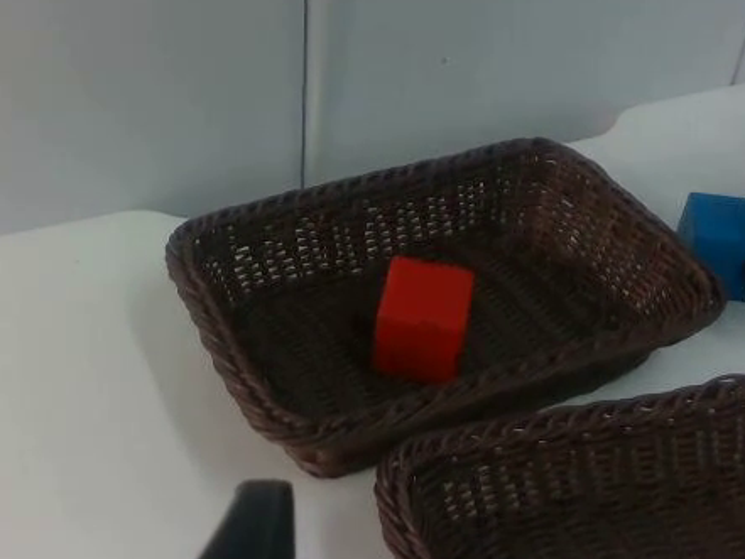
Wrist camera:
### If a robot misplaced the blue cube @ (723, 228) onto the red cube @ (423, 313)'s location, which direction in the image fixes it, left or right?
right

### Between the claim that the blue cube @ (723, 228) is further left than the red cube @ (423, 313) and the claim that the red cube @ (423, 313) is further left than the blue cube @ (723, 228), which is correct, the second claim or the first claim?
the second claim

